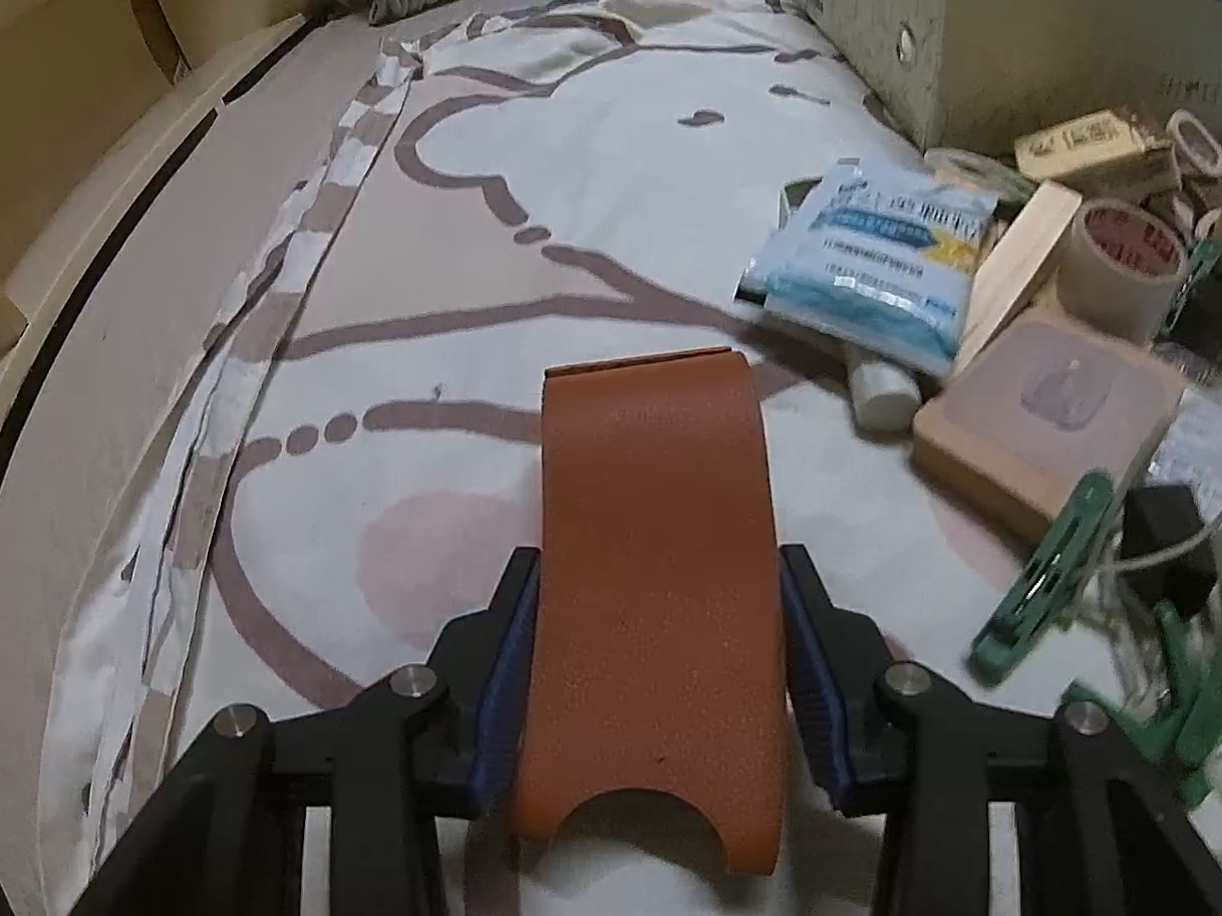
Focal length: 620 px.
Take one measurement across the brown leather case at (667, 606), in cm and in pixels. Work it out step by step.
True size ≈ 3.9 cm
Edge pixels: (539, 597), (779, 614)
Size in pixels = √((779 - 539)² + (614 - 597)²) = 241 px
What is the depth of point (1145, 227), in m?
0.154
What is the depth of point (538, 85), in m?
0.342
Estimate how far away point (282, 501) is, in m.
0.149
